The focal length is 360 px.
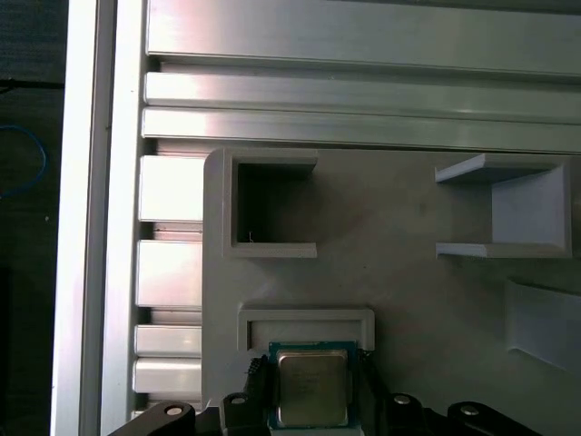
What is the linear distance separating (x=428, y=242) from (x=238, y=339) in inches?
3.81

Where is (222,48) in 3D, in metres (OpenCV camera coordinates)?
(-0.033, -0.083, 0.171)

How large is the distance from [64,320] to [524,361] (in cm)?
21.7

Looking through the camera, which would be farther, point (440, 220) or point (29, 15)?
point (29, 15)

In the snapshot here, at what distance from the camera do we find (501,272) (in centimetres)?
16.8

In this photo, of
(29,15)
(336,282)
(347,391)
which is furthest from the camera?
(29,15)

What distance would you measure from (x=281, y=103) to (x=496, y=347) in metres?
0.154

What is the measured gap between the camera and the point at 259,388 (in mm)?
117

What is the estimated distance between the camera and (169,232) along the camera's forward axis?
0.172 metres

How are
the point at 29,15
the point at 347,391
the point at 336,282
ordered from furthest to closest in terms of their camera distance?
the point at 29,15 → the point at 336,282 → the point at 347,391

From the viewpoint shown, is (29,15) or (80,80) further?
(29,15)

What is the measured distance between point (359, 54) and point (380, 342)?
0.453 feet

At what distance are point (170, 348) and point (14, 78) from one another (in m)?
1.204

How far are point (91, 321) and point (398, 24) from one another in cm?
20.6

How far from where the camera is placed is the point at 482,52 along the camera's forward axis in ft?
0.580

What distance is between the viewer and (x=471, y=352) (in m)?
0.167

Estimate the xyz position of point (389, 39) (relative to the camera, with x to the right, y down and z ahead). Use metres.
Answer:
(0.049, -0.090, 0.175)

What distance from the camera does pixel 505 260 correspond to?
0.553ft

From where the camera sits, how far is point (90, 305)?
0.167m

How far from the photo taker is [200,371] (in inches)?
6.61

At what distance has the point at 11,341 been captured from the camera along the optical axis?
97.9cm

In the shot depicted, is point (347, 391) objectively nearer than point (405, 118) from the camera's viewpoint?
Yes

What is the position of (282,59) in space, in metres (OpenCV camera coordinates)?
(-0.004, -0.078, 0.172)
